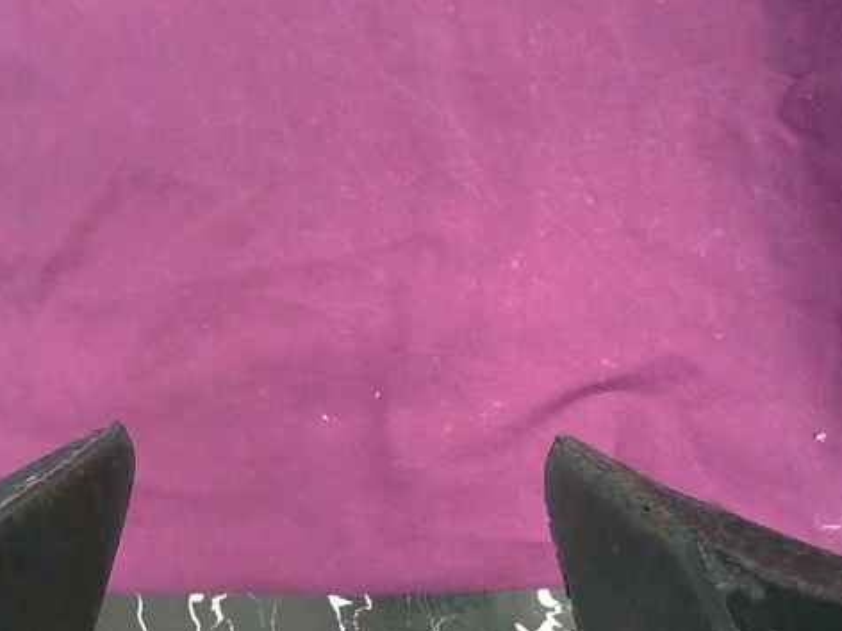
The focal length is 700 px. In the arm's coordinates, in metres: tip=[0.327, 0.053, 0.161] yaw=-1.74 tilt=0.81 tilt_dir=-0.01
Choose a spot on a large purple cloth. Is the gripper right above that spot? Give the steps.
Large purple cloth: pixel (357, 213)
Where the gripper would land: (396, 381)
Error right in the picture ≈ -0.017 m
Error up in the picture ≈ 0.069 m
Picture right, in the arm's axes = (cos(yaw), sin(yaw)) = (cos(-1.74), sin(-1.74)) = (-0.168, -0.986)
Picture up, in the arm's axes = (-sin(yaw), cos(yaw)) = (0.986, -0.168)
Move = error right · picture right + error up · picture up = -0.017 · (-0.168, -0.986) + 0.069 · (0.986, -0.168) = (0.071, 0.005) m
New position = tip + move = (0.327, 0.053) + (0.071, 0.005) = (0.398, 0.058) m
Distance to move = √(0.071² + 0.005²) = 0.071 m
Lined up (within 0.02 m)? 0.071 ≥ 0.02, so no
